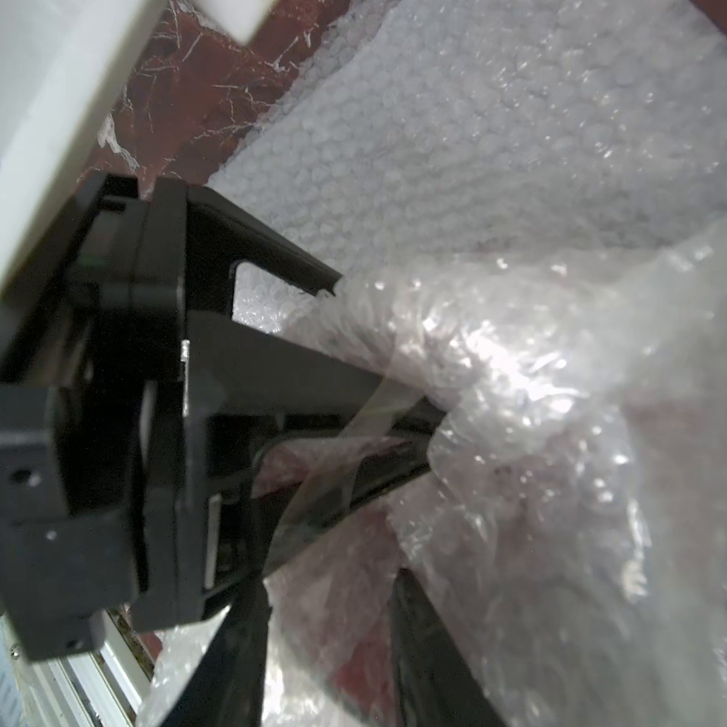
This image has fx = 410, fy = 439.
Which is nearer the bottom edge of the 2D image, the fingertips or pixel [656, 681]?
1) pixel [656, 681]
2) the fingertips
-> 1
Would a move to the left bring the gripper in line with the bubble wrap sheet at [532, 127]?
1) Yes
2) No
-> 2
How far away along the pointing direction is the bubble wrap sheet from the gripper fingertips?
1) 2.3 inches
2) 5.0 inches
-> 2
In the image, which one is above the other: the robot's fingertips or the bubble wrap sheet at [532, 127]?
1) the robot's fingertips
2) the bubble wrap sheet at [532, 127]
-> 2
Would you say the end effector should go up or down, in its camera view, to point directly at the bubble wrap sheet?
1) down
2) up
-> 2
